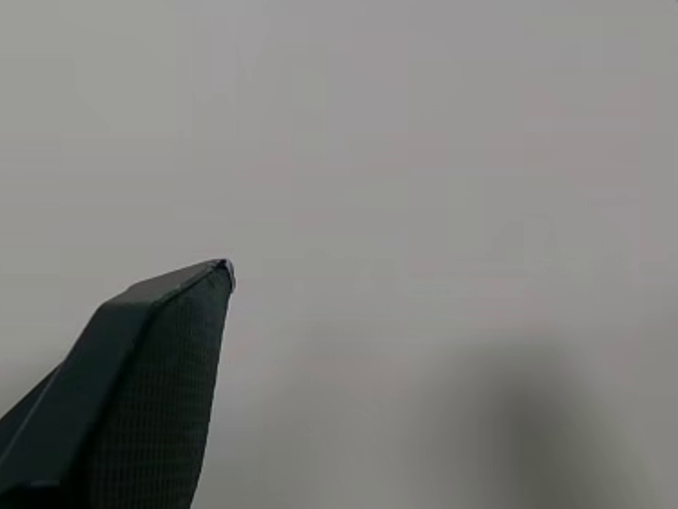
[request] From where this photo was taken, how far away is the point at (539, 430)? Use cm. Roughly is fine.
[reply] 13
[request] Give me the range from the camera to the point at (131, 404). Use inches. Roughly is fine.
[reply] 3
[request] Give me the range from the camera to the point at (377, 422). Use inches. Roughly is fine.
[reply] 5
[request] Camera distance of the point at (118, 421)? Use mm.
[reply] 68
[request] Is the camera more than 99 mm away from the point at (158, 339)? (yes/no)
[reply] no
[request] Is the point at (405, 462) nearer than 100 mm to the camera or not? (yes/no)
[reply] no
